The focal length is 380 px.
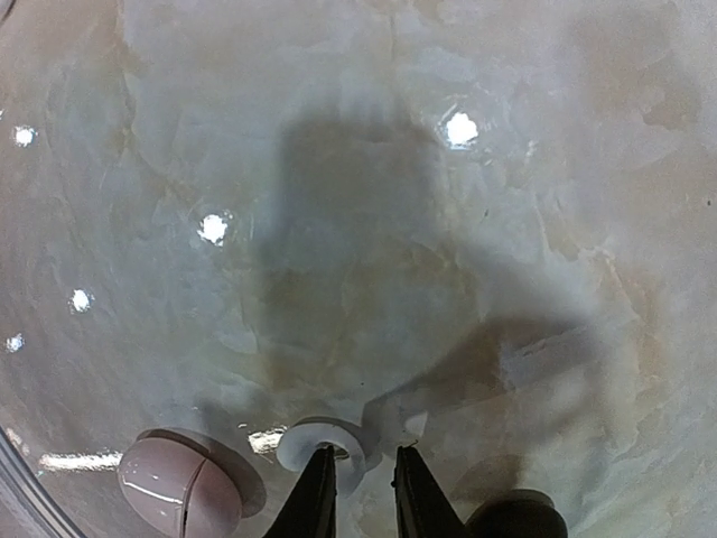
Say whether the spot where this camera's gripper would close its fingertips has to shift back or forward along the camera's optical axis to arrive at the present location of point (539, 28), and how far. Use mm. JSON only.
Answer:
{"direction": "back", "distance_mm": 21}

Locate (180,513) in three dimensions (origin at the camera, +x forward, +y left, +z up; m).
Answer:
(0.104, 0.063, -0.086)

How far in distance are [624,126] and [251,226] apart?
99mm

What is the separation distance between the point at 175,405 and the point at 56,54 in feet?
0.426

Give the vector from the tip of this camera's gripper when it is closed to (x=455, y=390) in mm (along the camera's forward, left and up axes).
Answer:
(8, -25, 18)

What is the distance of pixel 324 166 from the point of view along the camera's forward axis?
0.089 m

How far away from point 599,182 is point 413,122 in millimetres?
49

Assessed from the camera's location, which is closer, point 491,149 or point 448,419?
point 491,149

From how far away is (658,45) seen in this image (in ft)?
0.222

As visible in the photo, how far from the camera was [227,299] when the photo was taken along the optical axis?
102mm

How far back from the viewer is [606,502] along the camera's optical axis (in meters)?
0.108

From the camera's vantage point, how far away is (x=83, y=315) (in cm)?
11.2

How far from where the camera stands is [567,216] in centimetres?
8.4

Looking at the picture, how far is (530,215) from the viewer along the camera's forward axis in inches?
3.37

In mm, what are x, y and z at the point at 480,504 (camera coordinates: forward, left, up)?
(112, -42, -84)

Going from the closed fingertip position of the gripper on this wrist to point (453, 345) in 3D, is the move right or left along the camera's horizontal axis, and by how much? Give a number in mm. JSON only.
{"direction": "right", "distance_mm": 23}

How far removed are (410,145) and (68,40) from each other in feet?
0.389

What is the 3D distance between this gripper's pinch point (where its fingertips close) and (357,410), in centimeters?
1.7

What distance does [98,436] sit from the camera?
0.428ft

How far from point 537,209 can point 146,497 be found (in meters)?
0.156

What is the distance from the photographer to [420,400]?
0.103 m

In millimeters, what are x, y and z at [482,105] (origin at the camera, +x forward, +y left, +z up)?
(80, -28, 37)

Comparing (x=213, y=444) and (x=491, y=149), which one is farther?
(x=213, y=444)
